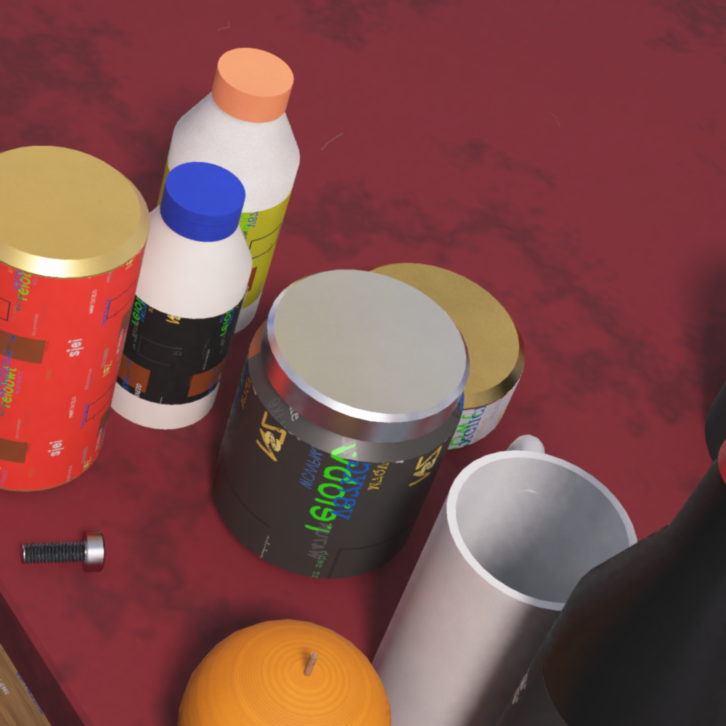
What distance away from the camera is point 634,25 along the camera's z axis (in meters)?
0.993

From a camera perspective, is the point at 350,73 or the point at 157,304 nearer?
the point at 157,304

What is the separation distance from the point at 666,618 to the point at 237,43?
0.500m

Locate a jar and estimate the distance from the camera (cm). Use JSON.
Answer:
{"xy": [340, 423], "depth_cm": 59.6}

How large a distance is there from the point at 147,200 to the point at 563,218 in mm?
209

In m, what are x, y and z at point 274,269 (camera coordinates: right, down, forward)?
(-0.040, -0.042, 0.773)

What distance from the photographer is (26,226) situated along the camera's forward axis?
0.576 metres

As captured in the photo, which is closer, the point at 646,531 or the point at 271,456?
the point at 271,456

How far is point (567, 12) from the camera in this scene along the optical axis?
0.984 meters

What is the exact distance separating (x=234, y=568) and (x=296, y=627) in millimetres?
91

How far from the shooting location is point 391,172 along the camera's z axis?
2.765 feet

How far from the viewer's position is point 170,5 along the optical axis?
0.892m

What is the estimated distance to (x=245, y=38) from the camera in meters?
0.889

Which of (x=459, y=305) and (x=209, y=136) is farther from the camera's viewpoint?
(x=459, y=305)

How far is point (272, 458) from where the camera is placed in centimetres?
61.8

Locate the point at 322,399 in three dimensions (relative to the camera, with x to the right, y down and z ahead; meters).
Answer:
(-0.014, 0.013, 0.593)

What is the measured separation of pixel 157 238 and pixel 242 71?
0.077m

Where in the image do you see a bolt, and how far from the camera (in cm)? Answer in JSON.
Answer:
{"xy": [69, 552], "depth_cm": 62.6}

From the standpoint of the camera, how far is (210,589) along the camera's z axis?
2.112ft
